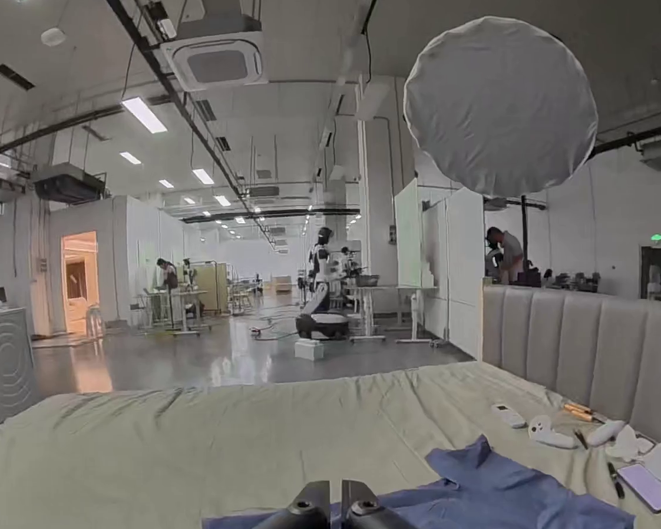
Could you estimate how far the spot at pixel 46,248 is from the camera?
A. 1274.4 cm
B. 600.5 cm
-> B. 600.5 cm
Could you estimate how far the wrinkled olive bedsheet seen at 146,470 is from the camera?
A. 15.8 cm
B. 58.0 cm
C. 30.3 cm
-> B. 58.0 cm
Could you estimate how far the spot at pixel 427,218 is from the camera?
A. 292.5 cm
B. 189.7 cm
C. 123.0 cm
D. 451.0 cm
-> D. 451.0 cm
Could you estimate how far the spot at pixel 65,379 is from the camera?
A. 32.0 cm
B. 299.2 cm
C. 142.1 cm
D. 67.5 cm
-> B. 299.2 cm
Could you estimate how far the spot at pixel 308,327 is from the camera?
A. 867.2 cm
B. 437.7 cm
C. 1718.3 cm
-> B. 437.7 cm
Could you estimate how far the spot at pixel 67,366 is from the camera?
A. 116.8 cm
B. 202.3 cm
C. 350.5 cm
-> C. 350.5 cm
